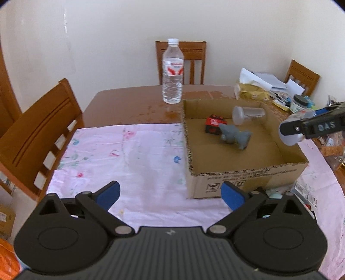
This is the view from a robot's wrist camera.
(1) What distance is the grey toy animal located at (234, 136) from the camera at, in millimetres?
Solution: 327 mm
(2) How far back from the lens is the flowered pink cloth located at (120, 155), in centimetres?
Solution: 35.8 cm
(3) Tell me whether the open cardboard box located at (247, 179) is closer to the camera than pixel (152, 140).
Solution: yes
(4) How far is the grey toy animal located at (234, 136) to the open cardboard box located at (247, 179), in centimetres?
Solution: 11.4 cm
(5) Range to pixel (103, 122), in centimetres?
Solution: 46.1 cm
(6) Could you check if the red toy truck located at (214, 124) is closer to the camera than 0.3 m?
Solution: no
